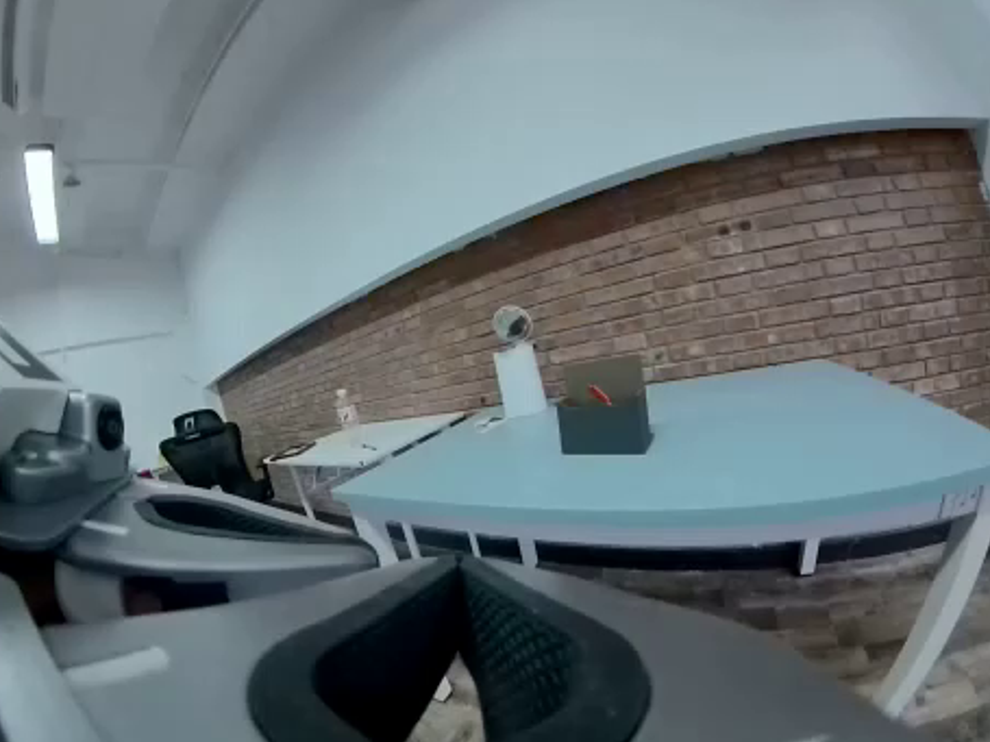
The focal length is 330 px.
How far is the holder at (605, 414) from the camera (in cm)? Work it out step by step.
Real span: about 15.5 cm
Edges: (557, 412), (646, 403)
Span in pixels = sqrt((646 - 557)^2 + (412 - 403)^2) = 89 px
Depth = focal length * real span / span in pixels = 330 * 15.5 / 89 = 57.5 cm
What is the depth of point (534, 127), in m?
0.866
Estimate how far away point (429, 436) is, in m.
1.265
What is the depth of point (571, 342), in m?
1.106
